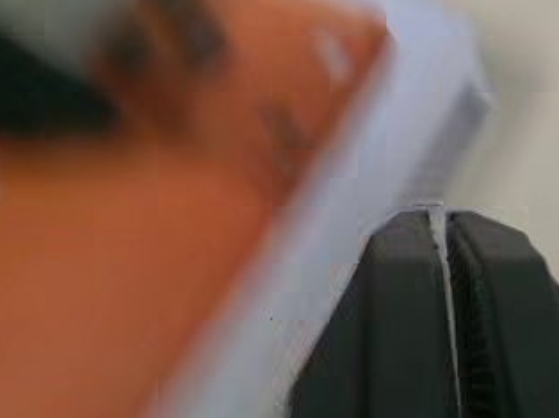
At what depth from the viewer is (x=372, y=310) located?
7.0 cm

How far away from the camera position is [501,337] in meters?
0.065

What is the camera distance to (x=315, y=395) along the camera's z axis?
0.064 metres

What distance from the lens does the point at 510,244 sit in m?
0.077

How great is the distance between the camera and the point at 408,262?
0.248 feet

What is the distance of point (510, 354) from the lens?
6.3 cm

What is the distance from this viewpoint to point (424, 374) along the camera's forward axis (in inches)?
2.45

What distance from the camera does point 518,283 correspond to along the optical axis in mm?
70

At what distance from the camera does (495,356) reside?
64 millimetres
